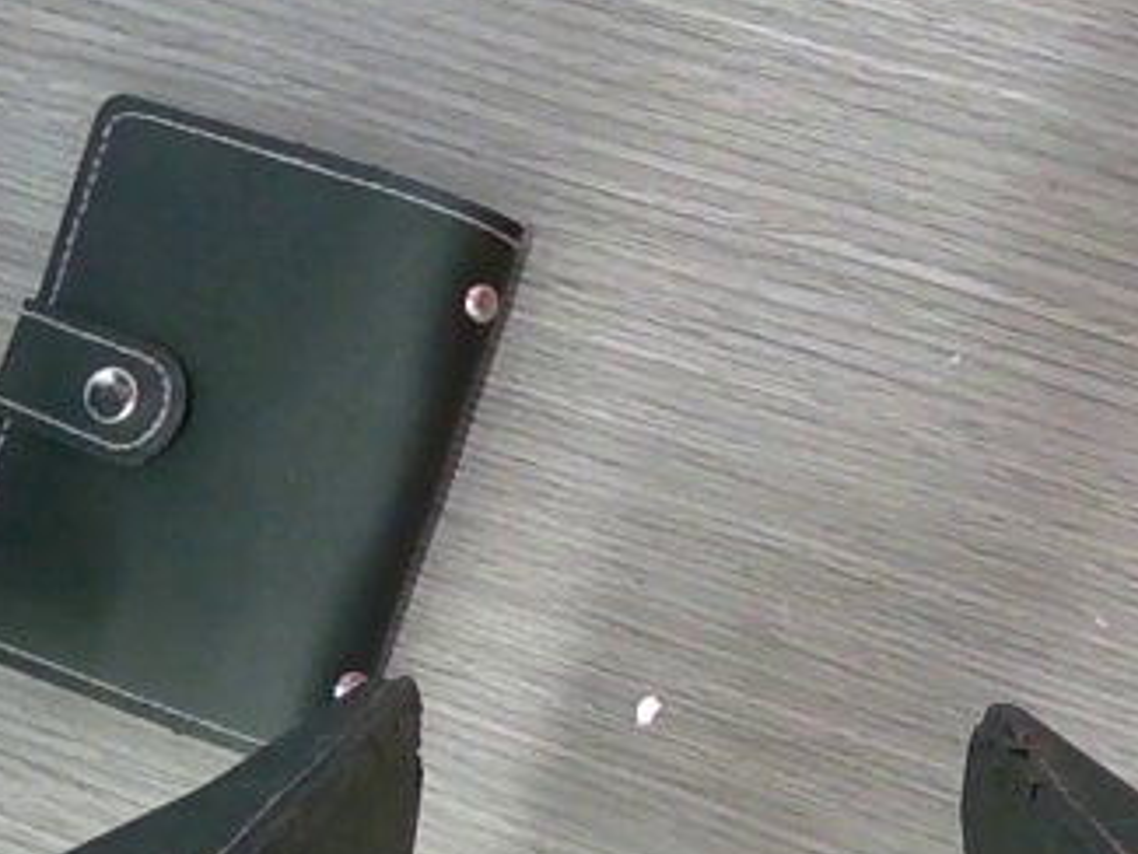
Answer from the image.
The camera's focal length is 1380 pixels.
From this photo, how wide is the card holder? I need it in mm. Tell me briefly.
The card holder: about 80 mm.
